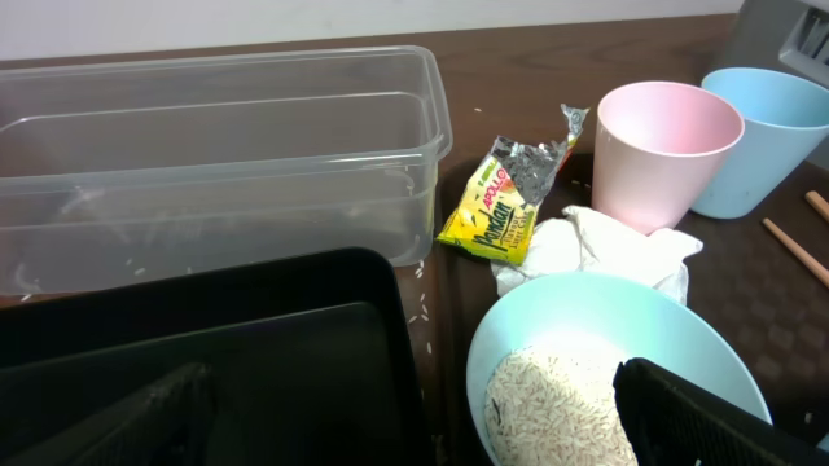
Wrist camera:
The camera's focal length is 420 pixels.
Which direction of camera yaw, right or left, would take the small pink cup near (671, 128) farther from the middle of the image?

left

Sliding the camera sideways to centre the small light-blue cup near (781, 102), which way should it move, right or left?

right

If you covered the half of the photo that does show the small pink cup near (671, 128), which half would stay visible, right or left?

left

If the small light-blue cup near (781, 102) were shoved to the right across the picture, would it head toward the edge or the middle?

the edge

